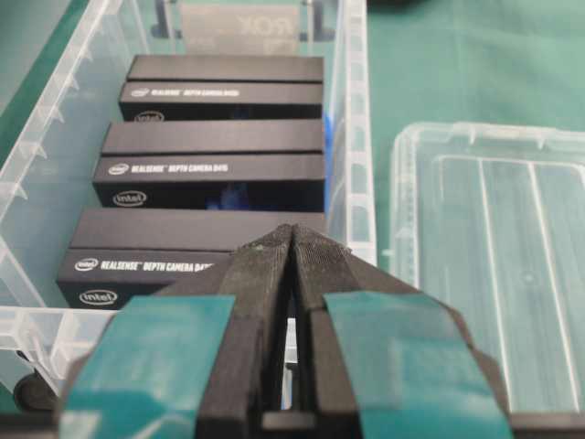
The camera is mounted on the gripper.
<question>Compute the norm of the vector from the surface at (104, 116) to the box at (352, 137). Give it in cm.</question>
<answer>Straight line: 18.6 cm.</answer>
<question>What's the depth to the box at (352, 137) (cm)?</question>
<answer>Approximately 31.4 cm.</answer>
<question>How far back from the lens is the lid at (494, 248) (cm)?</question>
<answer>It's about 44.9 cm away.</answer>
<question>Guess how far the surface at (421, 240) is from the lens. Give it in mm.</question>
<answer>Roughly 455 mm.</answer>
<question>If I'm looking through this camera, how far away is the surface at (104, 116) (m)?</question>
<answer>Roughly 0.402 m.</answer>
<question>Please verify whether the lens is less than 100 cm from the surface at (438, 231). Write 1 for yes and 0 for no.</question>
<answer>1</answer>
